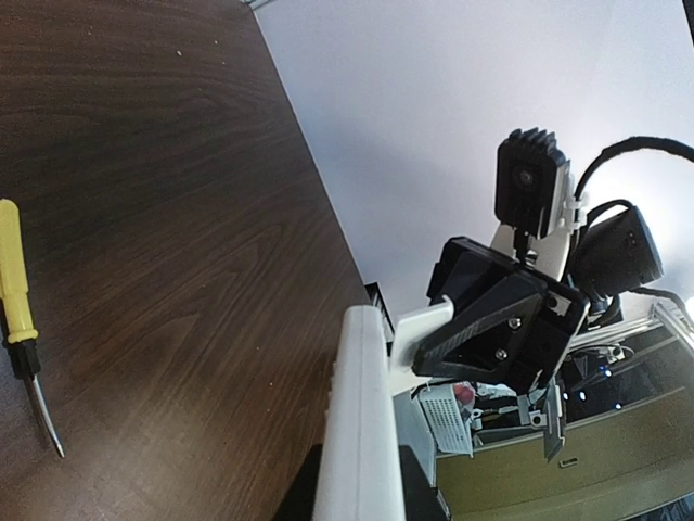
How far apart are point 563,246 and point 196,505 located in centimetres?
31.6

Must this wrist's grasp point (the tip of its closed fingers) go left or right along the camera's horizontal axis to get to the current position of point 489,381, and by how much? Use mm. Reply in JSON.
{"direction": "right", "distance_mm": 75}

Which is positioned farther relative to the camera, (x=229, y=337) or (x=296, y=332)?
(x=296, y=332)

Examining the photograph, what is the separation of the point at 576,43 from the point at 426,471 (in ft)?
3.572

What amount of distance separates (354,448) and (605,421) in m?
3.302

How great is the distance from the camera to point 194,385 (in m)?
0.271

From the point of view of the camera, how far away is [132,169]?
0.854 ft

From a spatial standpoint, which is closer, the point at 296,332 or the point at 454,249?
the point at 454,249

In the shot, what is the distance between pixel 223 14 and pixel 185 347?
52.9cm

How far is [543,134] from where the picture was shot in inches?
6.26

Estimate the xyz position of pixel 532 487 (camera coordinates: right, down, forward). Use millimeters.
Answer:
(1362, 1677, 2264)

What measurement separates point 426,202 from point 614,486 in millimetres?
2761

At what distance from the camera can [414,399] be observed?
0.949m

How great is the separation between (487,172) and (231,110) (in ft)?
1.721

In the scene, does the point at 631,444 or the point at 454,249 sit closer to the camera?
the point at 454,249

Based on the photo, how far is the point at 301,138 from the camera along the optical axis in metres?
0.672

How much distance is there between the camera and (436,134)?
2.286 ft

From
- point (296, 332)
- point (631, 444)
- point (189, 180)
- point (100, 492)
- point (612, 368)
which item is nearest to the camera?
point (100, 492)

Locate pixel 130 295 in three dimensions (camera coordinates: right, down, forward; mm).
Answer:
(-167, 18, 235)

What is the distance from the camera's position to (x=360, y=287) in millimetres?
778

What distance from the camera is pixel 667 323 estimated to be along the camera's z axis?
2.293 ft

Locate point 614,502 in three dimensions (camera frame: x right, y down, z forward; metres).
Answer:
(1.892, 1.696, 1.852)

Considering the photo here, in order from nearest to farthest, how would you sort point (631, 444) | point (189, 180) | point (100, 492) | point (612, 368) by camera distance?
point (100, 492) → point (189, 180) → point (612, 368) → point (631, 444)

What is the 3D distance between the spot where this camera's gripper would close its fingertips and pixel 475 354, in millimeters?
123

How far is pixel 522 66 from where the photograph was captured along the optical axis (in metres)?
0.609

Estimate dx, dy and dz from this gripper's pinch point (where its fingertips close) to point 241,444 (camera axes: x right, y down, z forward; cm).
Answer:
(-10.8, 10.6, 20.6)

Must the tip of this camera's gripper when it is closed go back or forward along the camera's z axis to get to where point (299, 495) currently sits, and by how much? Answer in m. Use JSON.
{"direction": "back", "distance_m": 0.026}
